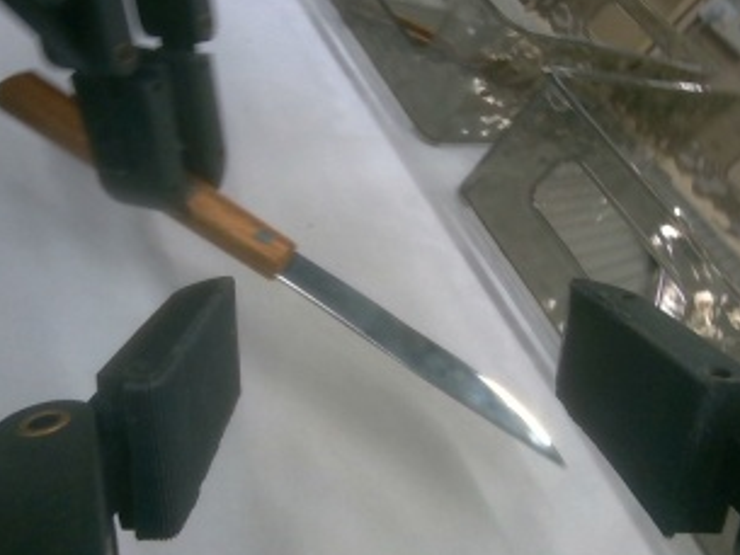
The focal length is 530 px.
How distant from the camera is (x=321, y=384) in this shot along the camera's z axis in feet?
0.590

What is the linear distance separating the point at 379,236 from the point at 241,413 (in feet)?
0.350

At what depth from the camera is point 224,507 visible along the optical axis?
0.143 meters

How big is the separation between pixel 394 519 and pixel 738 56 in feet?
5.222

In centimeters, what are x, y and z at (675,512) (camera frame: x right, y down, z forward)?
(4.2, 3.2, 7.3)

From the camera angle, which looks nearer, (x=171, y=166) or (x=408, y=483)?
(x=171, y=166)

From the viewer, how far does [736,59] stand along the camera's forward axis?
52.18 inches

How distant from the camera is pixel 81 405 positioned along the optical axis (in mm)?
65

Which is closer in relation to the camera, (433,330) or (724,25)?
(433,330)

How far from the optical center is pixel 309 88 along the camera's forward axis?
27.9 cm

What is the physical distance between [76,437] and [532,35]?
26.4cm

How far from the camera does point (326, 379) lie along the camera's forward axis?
0.182 m

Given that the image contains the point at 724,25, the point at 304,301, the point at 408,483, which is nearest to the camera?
the point at 408,483

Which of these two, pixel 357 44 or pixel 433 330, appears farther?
pixel 357 44

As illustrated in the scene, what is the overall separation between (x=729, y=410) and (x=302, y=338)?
0.137 meters

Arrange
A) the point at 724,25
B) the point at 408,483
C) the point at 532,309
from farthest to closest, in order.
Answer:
the point at 724,25, the point at 532,309, the point at 408,483

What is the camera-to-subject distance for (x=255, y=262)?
0.512ft

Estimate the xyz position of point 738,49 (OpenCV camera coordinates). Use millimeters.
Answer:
(902, -558, 1311)

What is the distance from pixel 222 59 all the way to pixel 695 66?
12.63 inches

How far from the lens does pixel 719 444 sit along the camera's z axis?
70 millimetres

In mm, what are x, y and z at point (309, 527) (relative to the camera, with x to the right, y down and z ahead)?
(-17, 72, 151)

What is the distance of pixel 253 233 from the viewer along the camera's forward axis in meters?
0.155

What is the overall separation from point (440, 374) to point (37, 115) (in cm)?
14.3
